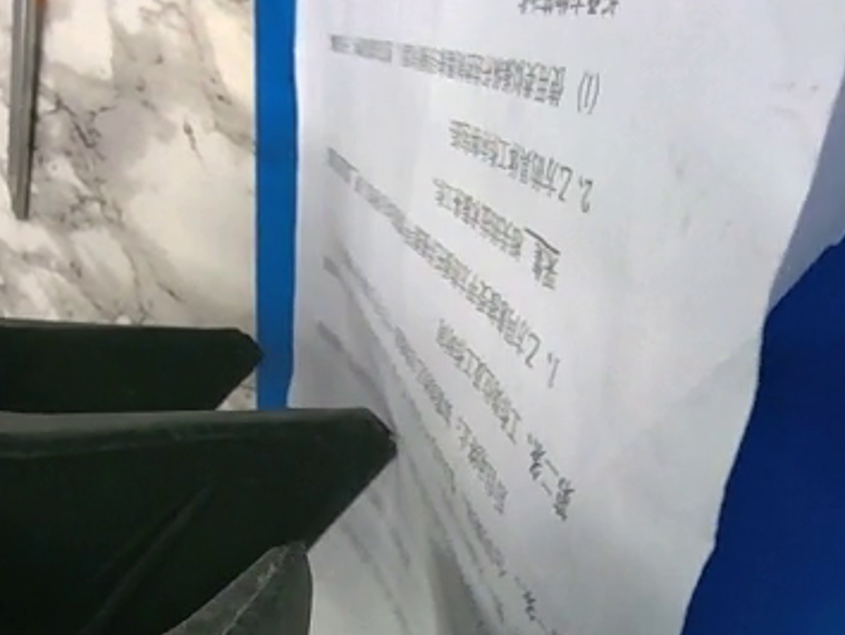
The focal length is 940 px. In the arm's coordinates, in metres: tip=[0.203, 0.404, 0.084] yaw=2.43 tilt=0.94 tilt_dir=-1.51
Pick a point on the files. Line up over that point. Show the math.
Files: at (600, 306)
Going straight down, the gripper lands at: (455, 562)
Gap right in the picture ≈ 0.040 m
Gap up in the picture ≈ 0.046 m
Picture right, in the arm's axes = (cos(yaw), sin(yaw)) = (cos(2.43), sin(2.43)) = (-0.757, 0.653)
Picture up, in the arm's axes = (-sin(yaw), cos(yaw)) = (-0.653, -0.757)
Move = gap right × picture right + gap up × picture up = 0.040 × (-0.757, 0.653) + 0.046 × (-0.653, -0.757) = (-0.060, -0.009) m
Target = tip + move = (0.203, 0.404) + (-0.060, -0.009) = (0.143, 0.395) m
Length of the move = √((-0.060)² + (-0.009)²) = 0.061 m
Already lined up (within 0.02 m)? 0.061 ≥ 0.02, so no
